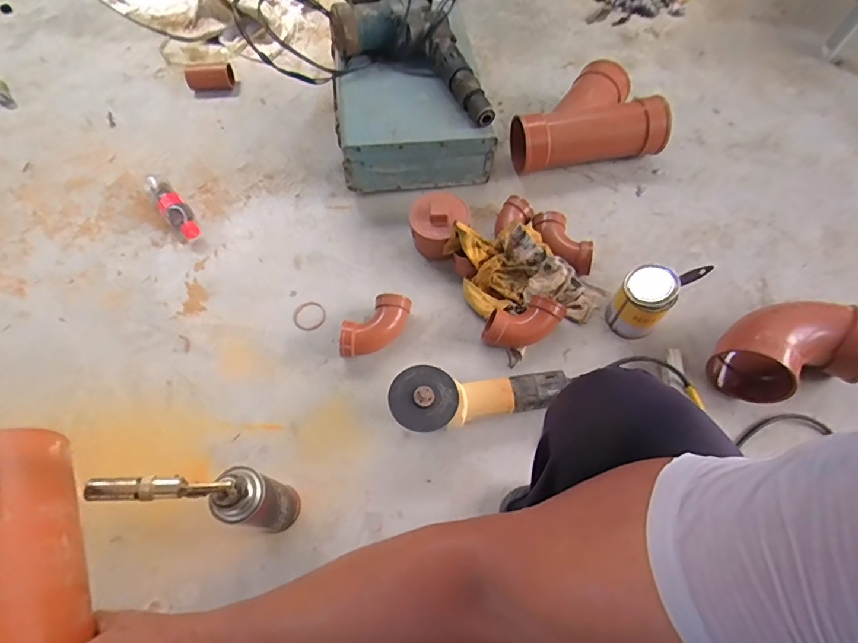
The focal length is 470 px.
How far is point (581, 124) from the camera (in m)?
0.916
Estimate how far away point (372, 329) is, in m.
0.786
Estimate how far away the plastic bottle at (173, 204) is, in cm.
96.3
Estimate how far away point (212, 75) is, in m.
1.144
